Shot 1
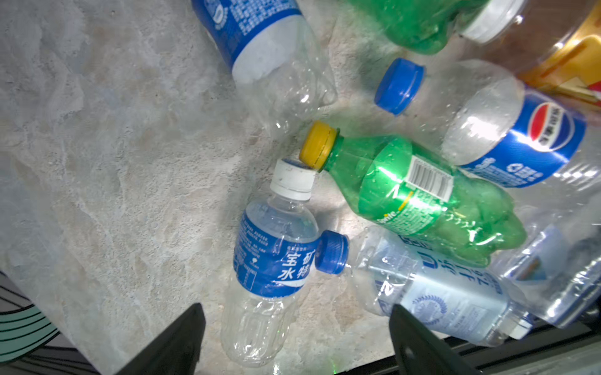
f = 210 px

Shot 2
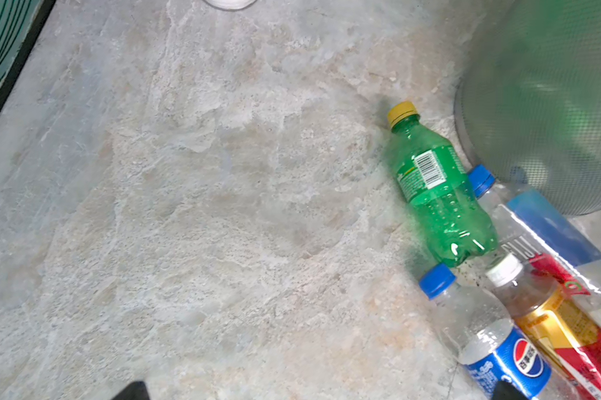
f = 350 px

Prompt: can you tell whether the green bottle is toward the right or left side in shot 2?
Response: right

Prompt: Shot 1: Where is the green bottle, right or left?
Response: right

